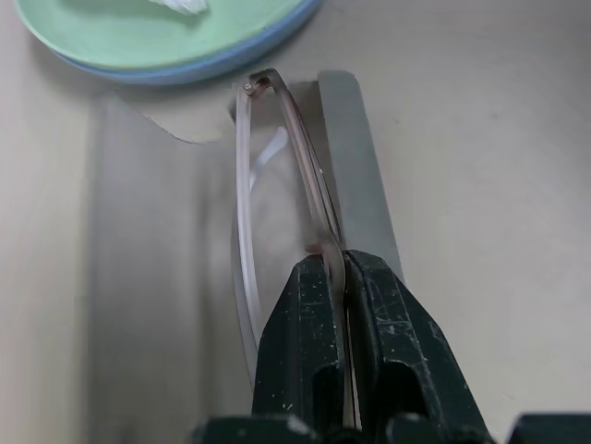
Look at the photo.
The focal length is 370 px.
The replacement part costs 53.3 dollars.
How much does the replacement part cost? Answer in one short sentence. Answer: The replacement part costs 53.3 dollars.
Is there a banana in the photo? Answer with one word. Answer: No
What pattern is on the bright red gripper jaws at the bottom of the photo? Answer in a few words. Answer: The jaws are black, not red.
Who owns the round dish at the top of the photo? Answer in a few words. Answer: The photo can't tell.
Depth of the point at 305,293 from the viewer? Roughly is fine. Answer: About 7cm
